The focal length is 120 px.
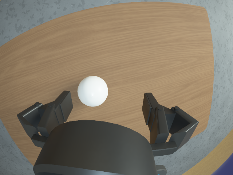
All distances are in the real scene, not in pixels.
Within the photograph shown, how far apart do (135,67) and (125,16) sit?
84 millimetres

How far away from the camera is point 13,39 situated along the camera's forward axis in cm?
13.5

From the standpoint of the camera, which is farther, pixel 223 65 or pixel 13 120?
pixel 223 65

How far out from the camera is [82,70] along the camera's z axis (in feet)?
0.566

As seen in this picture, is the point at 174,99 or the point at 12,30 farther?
the point at 174,99

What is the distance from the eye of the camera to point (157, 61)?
0.617 ft

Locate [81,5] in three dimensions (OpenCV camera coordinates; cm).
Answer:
(-5.3, -12.3, 14.4)

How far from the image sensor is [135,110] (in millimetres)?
207

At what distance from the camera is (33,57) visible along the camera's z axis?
0.152 m

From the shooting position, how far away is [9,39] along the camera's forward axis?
13.3 centimetres

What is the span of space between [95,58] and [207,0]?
295 millimetres

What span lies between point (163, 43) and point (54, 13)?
0.606ft

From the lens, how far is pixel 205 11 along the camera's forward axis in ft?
0.570

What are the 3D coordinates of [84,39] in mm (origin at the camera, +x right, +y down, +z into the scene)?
(-47, -70, 160)

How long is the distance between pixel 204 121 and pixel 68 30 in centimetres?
37.9

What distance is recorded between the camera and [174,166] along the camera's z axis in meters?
0.300

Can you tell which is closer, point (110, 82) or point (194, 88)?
point (110, 82)
